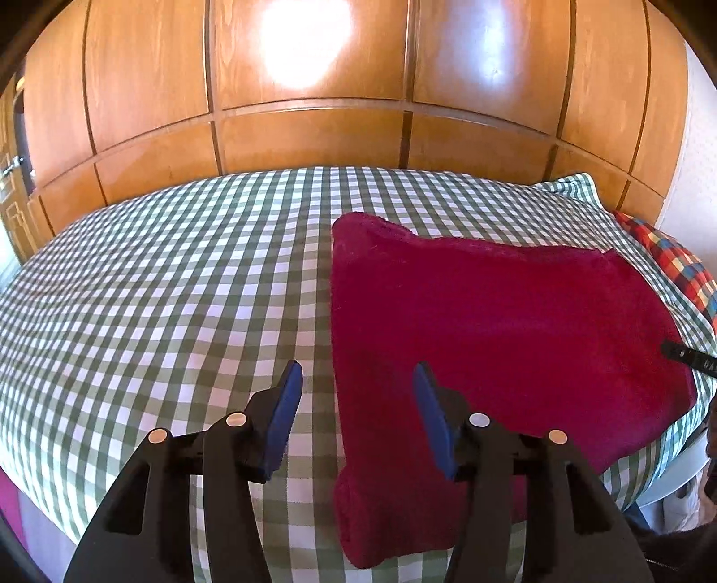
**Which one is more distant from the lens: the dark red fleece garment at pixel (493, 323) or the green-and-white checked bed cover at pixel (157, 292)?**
the green-and-white checked bed cover

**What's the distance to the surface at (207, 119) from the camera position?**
41.5 cm

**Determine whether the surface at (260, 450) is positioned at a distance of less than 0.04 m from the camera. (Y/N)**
N

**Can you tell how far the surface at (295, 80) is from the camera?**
38.9 cm

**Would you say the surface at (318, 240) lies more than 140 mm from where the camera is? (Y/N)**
Y

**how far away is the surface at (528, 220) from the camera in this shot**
38.1 cm

